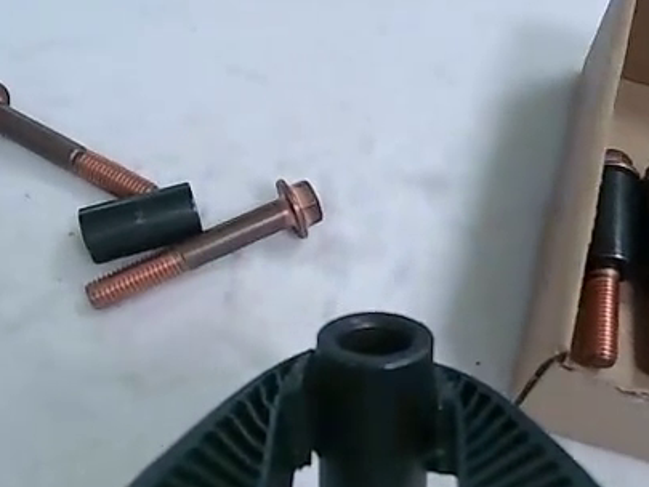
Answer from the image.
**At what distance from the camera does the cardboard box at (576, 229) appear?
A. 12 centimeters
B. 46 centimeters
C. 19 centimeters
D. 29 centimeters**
C

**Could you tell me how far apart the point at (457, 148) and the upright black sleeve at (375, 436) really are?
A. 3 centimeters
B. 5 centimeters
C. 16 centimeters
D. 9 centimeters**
C

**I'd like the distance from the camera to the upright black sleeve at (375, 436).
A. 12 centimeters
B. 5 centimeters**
A

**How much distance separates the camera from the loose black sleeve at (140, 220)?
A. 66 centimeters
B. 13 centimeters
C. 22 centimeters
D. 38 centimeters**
C

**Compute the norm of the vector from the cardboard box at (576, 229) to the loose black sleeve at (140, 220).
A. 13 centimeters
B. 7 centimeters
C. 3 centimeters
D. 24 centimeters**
A

